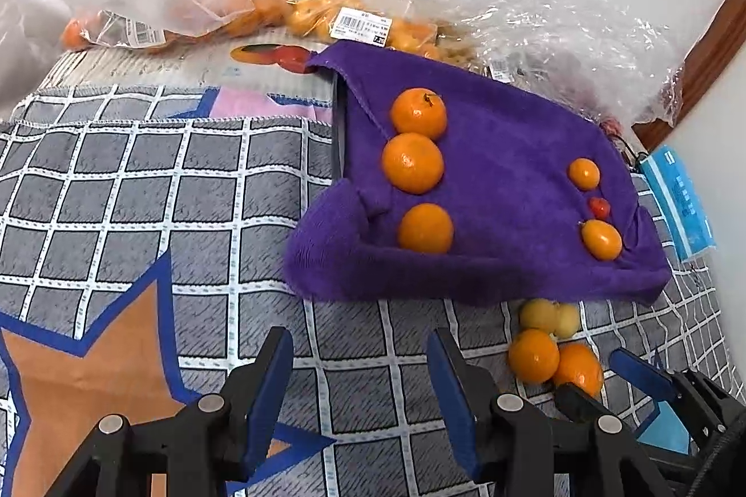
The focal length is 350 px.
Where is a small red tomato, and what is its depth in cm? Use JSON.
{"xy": [599, 207], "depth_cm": 27.4}
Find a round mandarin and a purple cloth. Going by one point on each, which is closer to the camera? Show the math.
Round mandarin: at (411, 160), depth ≈ 21.1 cm
Purple cloth: at (516, 209), depth ≈ 25.7 cm
Comparison: 21.1 < 25.7
Closer: round mandarin
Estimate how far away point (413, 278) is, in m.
0.178
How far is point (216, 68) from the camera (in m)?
0.251
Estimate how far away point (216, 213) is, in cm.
18.9
